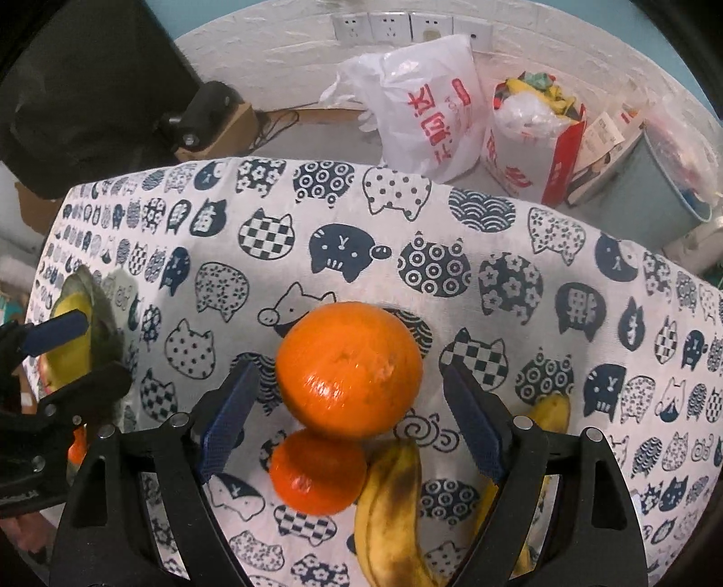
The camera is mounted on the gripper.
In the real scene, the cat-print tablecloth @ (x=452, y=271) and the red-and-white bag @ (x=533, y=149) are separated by 0.363 meters, point to point.
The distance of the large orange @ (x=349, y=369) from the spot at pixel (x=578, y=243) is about 0.151 meters.
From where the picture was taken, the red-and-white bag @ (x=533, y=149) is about 0.326 meters away.
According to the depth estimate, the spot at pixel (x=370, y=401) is 0.099 meters from the camera.
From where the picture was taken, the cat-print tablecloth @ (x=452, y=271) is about 0.147 meters away.
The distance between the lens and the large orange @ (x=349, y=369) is 0.100 meters.
